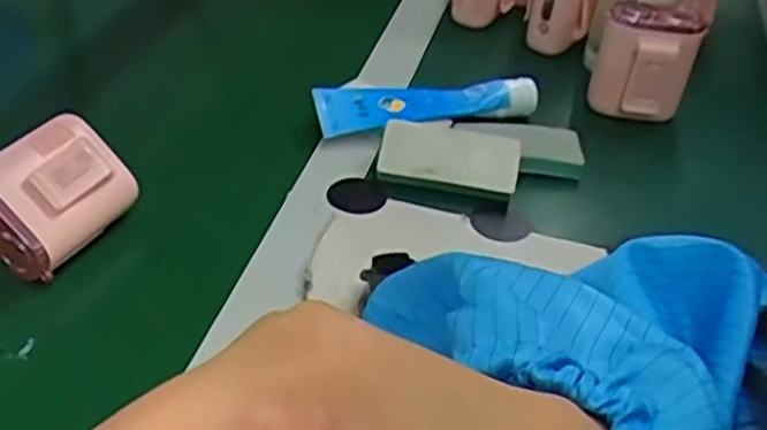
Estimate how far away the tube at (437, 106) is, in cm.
57.0
